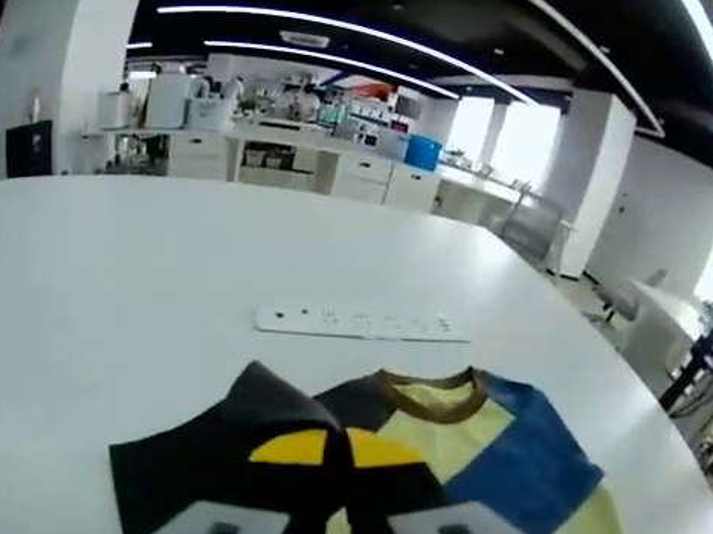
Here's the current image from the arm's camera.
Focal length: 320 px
What is the depth value of the thin white strip located at <361, 322>?
A: 407mm
B: 195mm
A
What is the depth value of the surface at <235, 533>?
A: 18mm
B: 49mm
C: 25mm
D: 35mm
B
What is the depth value of the surface at <267, 200>?
A: 460mm
B: 758mm
B
